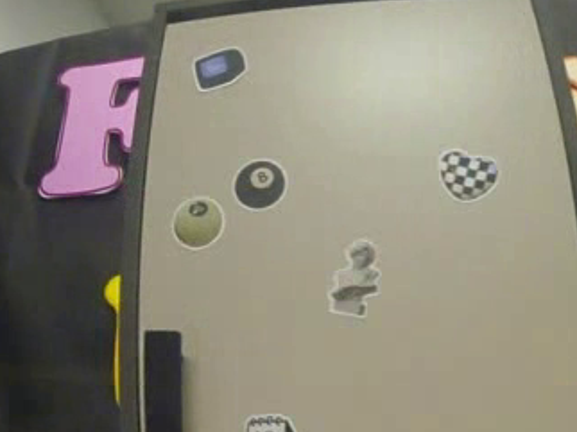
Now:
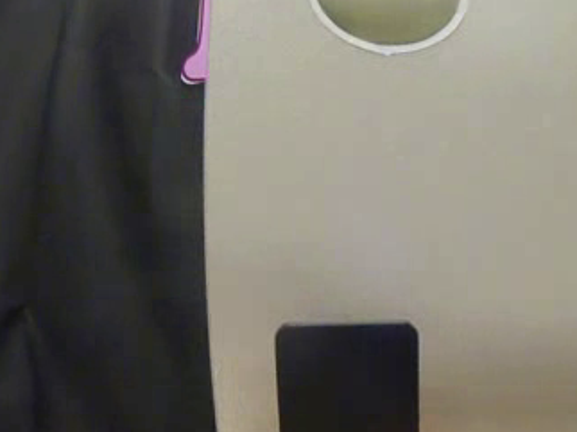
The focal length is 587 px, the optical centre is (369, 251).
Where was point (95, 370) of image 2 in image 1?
out of view
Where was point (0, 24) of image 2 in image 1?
out of view
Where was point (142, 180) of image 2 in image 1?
out of view
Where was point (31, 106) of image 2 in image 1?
out of view
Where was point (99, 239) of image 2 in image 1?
out of view
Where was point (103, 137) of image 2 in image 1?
out of view
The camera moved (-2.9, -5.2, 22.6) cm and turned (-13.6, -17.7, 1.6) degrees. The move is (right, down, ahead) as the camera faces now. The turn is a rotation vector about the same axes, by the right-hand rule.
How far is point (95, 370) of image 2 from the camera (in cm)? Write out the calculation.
Match in image 1: out of view, so can't triangulate
Depth by eye ≈ 86.7 cm
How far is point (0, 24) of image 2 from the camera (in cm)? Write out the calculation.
Match in image 1: out of view, so can't triangulate
Depth by eye ≈ 84.9 cm
